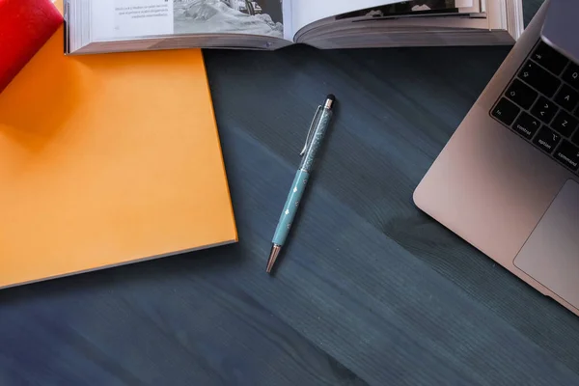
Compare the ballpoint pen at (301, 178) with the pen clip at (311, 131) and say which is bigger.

The ballpoint pen.

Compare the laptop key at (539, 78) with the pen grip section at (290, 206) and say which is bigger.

The pen grip section.

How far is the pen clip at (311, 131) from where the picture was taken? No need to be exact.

27 inches.

